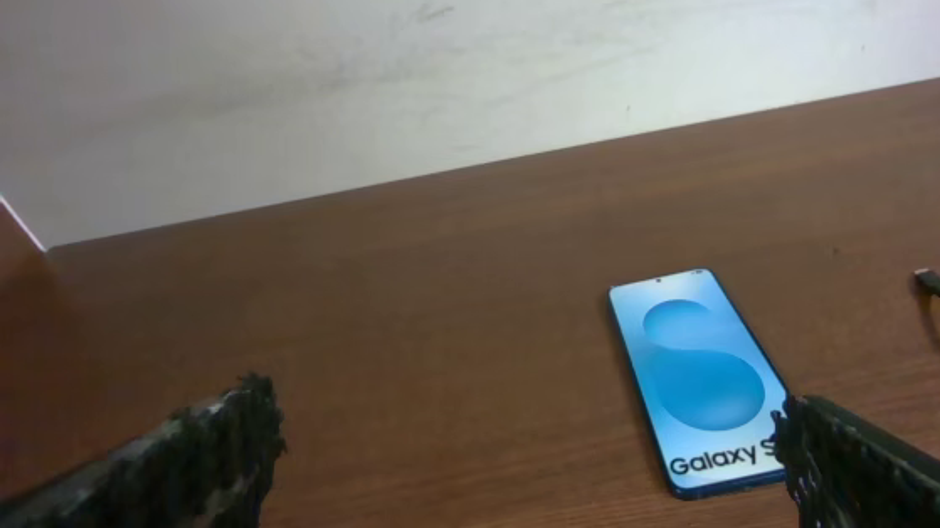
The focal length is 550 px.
depth from camera for the phone at (712, 387)
Round it.
Estimated at 0.30 meters.

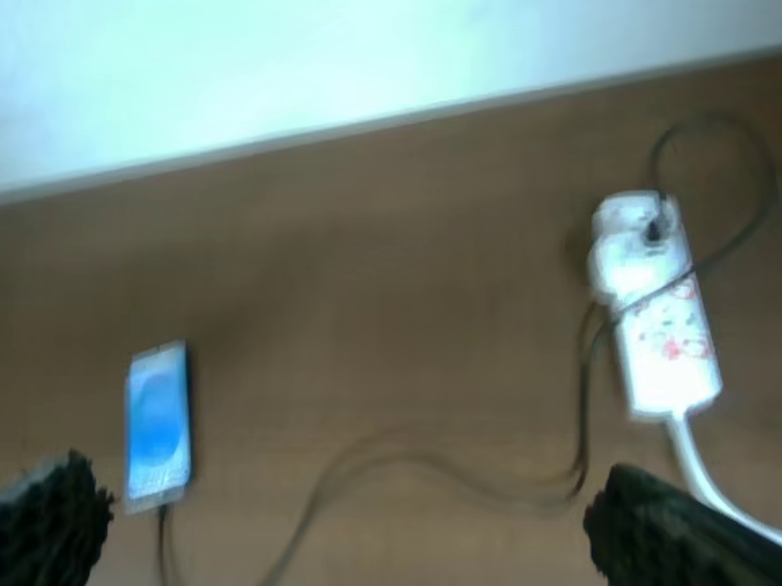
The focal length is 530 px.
depth from camera for the phone at (158, 456)
Round it.
Estimated at 0.55 meters.

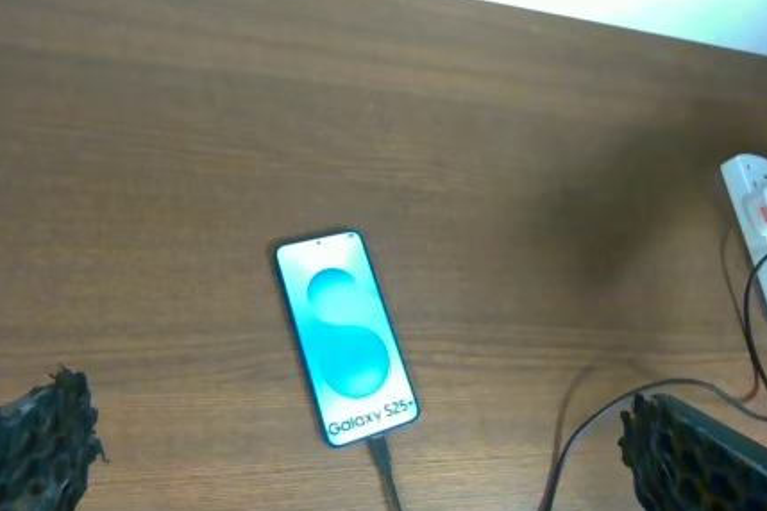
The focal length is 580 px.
depth from camera for the phone at (340, 318)
Round it.
Estimated at 0.45 meters.

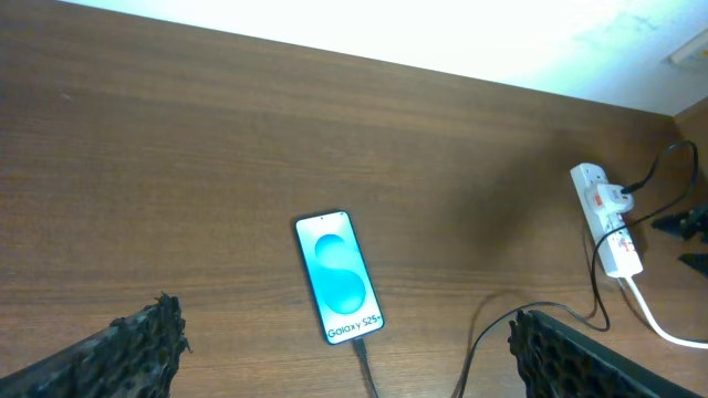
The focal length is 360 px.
depth from camera for the phone at (335, 265)
Round it.
Estimated at 0.45 meters.

